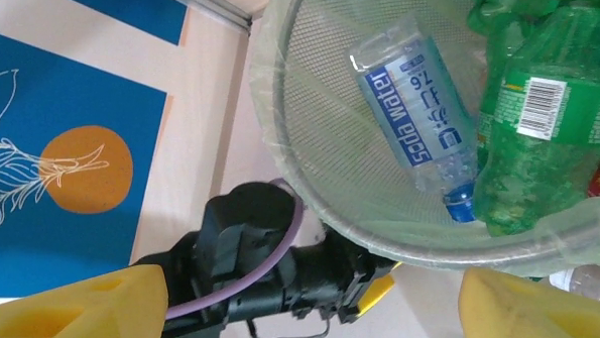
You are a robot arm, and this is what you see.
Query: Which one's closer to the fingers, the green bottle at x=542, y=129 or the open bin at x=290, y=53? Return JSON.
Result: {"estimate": "green bottle"}
